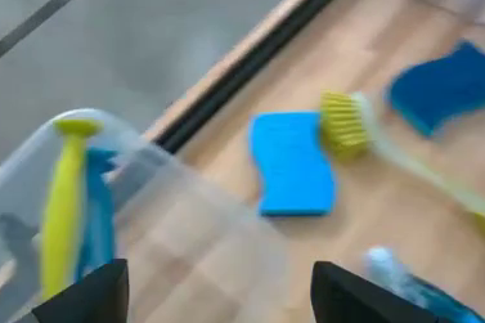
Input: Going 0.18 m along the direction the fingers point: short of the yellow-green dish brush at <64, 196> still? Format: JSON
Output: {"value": false}
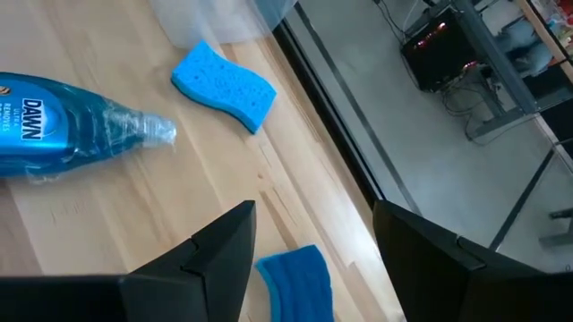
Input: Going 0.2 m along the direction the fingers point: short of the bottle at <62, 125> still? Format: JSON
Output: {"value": false}
